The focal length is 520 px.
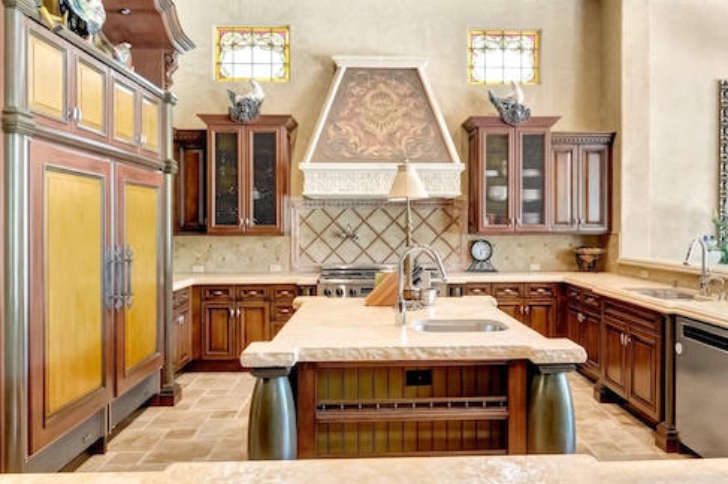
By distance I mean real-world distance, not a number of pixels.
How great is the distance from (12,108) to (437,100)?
4.16 m

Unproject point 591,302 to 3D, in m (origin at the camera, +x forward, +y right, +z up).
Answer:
(4.39, 1.97, -0.52)

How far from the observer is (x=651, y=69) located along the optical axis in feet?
17.9

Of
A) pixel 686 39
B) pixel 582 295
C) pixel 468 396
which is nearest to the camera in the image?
pixel 468 396

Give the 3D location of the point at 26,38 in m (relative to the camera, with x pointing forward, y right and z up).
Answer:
(2.47, -1.54, 0.94)

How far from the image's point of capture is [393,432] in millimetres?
2242

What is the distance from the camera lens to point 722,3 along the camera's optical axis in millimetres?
5486

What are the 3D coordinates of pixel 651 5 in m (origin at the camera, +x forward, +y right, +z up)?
(5.48, 3.14, 2.59)

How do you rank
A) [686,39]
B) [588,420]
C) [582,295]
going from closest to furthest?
[588,420], [582,295], [686,39]

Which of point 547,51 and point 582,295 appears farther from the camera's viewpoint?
point 547,51

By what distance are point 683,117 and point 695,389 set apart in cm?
378

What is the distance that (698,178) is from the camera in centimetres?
550

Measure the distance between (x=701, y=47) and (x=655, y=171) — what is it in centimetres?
146

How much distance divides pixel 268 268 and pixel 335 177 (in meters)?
1.34

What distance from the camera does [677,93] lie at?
5.51 m

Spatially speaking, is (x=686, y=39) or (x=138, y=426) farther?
(x=686, y=39)

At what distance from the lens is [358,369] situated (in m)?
2.24

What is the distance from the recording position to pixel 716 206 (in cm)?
549

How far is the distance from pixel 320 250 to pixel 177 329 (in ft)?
5.63

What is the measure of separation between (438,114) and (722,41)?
334 centimetres

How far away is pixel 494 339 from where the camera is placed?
6.95 feet

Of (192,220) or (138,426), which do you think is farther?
(192,220)

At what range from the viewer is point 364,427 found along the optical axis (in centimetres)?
224
